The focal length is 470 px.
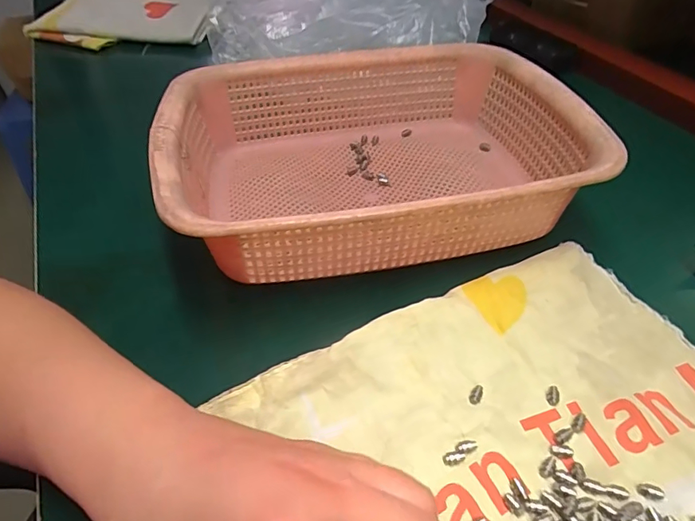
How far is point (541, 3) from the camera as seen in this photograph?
0.649m

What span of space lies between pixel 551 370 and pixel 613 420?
3.8 centimetres

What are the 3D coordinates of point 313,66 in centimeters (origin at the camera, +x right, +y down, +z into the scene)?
(-2.9, -16.7, 40.1)

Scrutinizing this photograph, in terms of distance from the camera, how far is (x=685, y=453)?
0.749 ft

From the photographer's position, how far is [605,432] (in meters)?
0.241

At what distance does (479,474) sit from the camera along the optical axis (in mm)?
228

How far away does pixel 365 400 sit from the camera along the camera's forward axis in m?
0.255

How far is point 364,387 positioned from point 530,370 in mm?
95

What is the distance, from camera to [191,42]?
25.44 inches

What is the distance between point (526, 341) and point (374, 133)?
0.804 feet

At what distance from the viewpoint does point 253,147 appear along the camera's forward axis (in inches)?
16.73

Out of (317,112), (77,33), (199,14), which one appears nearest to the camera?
(317,112)

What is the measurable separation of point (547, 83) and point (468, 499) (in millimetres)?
298

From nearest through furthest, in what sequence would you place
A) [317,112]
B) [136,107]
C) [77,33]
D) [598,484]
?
[598,484]
[317,112]
[77,33]
[136,107]

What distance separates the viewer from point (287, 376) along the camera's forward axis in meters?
0.258

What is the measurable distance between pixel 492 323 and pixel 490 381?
0.039 m

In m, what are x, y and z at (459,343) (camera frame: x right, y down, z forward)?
(0.066, 0.049, 0.273)

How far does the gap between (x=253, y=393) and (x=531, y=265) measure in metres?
0.199

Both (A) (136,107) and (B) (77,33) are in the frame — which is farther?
(A) (136,107)

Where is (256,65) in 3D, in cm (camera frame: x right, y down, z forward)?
(-7.7, -16.3, 39.2)

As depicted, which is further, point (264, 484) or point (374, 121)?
point (374, 121)

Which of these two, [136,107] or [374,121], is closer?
[374,121]

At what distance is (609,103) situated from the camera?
0.527 m
